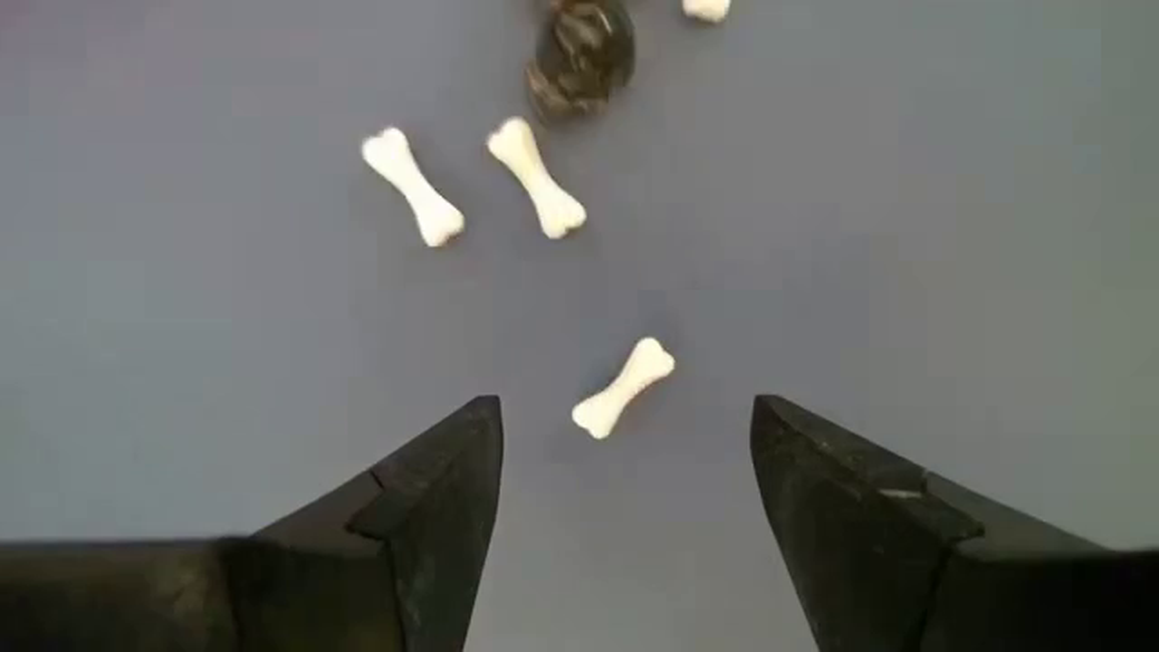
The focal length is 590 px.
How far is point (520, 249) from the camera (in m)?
0.12
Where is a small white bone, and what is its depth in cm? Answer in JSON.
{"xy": [388, 154], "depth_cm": 11.8}
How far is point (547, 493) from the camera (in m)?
0.14
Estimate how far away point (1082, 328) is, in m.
0.12
